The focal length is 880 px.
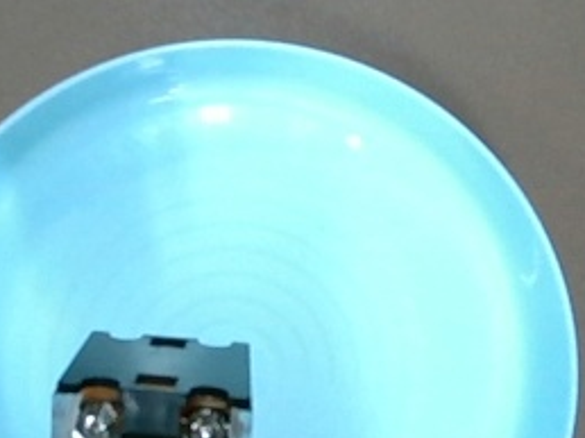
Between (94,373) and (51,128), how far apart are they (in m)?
0.107

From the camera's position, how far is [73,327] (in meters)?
0.242

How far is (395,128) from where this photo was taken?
0.242 metres

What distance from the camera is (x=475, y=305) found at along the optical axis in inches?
9.97

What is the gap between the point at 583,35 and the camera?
25.7 centimetres

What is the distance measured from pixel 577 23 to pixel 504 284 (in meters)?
0.076

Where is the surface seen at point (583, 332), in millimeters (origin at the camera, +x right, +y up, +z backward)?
(84, -33, -266)

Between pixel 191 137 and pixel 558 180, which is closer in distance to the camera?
pixel 191 137

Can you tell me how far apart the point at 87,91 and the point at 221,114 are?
1.45 inches

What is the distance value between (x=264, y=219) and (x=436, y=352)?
63mm

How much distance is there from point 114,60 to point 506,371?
138mm

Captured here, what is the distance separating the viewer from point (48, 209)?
23.6cm

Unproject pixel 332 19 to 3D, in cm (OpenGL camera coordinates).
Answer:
(1.0, 5.5, -24.7)

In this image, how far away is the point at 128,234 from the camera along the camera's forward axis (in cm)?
24.2

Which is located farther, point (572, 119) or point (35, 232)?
point (572, 119)

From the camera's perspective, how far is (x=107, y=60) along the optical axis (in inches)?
9.43

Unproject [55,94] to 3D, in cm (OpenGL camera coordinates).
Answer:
(-6.1, 3.2, -22.0)

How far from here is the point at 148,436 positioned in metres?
0.128

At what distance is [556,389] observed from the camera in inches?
9.70

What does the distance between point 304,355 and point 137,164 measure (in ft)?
0.236
